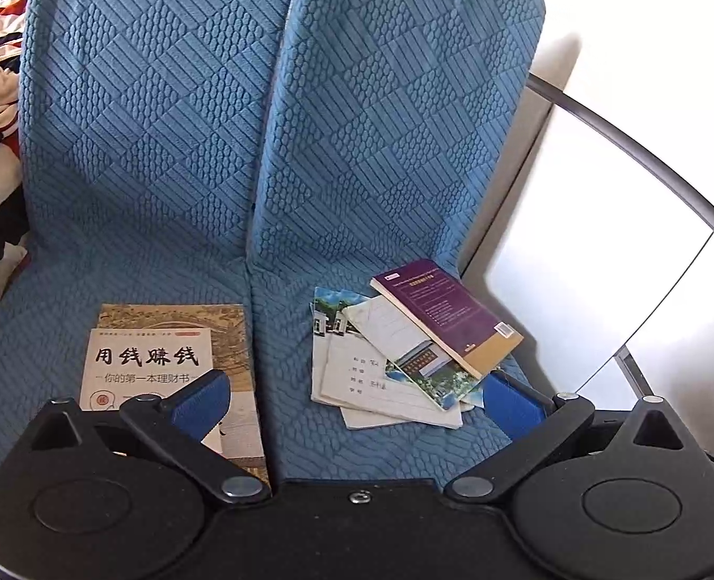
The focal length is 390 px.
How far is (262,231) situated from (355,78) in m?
0.235

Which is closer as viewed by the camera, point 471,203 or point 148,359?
point 148,359

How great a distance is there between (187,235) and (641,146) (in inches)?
26.05

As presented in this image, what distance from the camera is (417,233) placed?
0.636 metres

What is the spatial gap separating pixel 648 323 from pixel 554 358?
188 mm

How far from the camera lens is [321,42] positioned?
39.0 cm

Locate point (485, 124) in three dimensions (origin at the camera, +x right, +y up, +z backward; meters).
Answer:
(0.188, 0.241, -0.524)

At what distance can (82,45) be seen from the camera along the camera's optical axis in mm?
324

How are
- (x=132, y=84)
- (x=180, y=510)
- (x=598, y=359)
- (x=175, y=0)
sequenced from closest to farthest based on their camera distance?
(x=180, y=510) < (x=175, y=0) < (x=132, y=84) < (x=598, y=359)

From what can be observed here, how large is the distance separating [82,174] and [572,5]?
2.734ft

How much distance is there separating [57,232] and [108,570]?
1.927ft

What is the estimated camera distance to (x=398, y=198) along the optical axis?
1.866 ft

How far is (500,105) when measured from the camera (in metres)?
0.507

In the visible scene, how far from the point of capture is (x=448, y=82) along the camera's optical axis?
47.1cm

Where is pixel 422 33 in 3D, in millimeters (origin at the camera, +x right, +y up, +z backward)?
(81, 320, -417)

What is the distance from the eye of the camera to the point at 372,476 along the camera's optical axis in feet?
1.217

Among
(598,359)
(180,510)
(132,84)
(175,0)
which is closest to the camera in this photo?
(180,510)

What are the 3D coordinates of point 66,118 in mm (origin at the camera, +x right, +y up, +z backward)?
(-376, 218, -372)

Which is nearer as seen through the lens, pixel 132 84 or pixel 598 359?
pixel 132 84

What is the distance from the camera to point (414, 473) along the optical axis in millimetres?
387

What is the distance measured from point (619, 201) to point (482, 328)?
0.284 metres

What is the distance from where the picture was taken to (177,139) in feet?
1.445

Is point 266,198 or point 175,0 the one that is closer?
point 175,0
